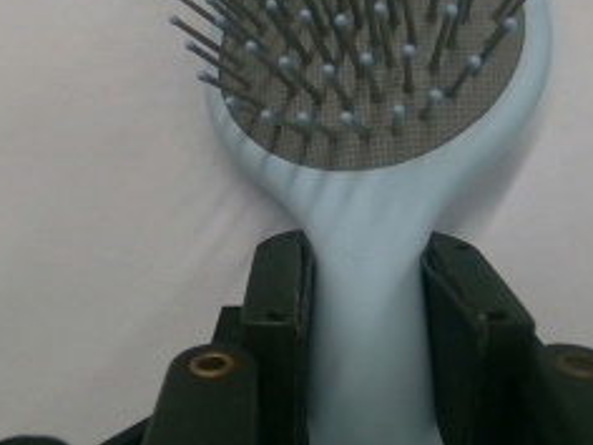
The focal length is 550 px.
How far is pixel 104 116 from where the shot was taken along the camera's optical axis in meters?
0.13

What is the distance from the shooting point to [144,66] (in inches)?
5.35

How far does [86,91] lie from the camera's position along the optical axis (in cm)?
13.4

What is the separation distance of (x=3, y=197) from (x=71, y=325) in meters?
0.04

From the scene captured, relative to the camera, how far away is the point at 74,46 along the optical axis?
0.14 metres

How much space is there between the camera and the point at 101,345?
0.363 feet

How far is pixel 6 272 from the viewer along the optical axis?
0.12 metres

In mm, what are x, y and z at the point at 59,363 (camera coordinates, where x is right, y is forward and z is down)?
(-48, 110, 29)

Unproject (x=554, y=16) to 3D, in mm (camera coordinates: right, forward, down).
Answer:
(64, 136, -51)

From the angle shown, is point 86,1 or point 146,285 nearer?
point 146,285

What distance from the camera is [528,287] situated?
4.37 inches

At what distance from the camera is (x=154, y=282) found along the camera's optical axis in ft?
0.38

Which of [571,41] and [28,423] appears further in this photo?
[571,41]

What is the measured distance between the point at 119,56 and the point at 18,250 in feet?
0.17

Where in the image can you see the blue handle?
(373, 360)

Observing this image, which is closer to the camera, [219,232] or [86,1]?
[219,232]

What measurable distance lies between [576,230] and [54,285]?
11.2cm

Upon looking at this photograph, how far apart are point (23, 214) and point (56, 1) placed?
0.06 m
